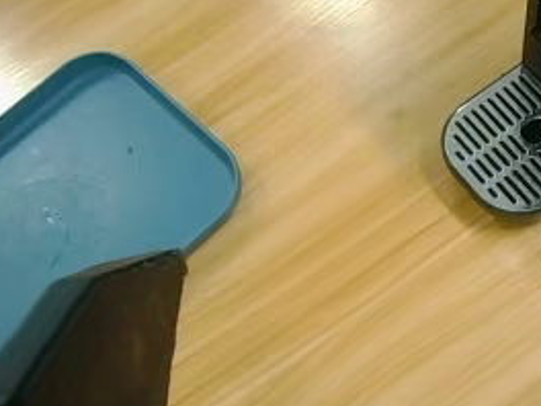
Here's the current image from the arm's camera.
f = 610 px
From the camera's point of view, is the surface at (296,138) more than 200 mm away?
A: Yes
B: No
A
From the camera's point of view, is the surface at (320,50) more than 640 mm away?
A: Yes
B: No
B
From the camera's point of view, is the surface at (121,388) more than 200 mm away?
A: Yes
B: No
B
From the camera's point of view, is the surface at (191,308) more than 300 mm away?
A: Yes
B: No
A
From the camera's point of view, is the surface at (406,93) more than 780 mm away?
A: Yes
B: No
B
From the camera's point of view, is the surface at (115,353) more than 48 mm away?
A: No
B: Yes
B
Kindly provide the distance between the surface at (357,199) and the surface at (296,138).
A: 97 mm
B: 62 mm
B
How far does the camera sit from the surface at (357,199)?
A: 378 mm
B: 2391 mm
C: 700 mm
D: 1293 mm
A
